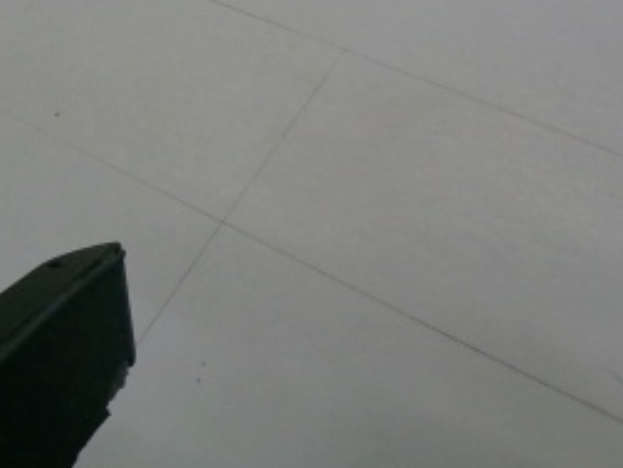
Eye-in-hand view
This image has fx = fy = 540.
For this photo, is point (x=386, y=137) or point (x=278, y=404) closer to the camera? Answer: Point (x=278, y=404) is nearer the lens.
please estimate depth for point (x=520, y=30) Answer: It's 22.5 cm away.
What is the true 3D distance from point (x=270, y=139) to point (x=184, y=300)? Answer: The distance is about 7.1 cm.
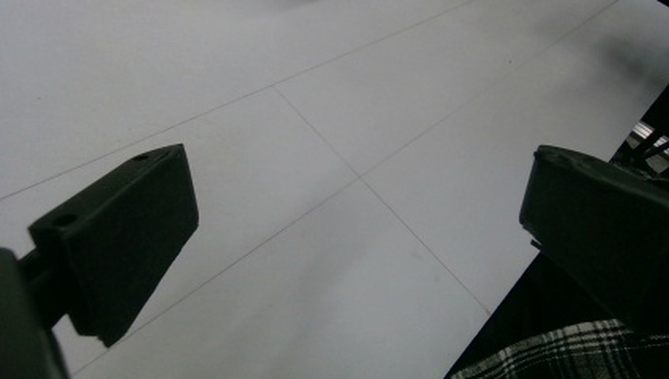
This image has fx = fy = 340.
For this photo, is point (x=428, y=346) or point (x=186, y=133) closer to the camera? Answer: Point (x=428, y=346) is nearer the lens.
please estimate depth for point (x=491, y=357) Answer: It's 18.2 cm away.
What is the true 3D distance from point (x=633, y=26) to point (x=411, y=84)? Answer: The distance is about 35.4 cm.
